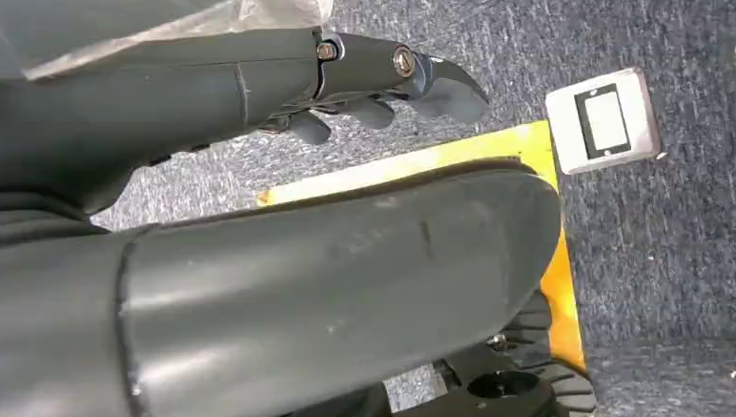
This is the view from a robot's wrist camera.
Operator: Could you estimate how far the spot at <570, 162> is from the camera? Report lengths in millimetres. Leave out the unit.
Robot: 503
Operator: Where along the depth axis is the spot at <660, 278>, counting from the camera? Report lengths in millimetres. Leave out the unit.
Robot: 494
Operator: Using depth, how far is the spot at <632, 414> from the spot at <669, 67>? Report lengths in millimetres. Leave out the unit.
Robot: 430
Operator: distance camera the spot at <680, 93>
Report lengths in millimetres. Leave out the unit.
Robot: 464
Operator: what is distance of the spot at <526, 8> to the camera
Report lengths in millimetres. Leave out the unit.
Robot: 500
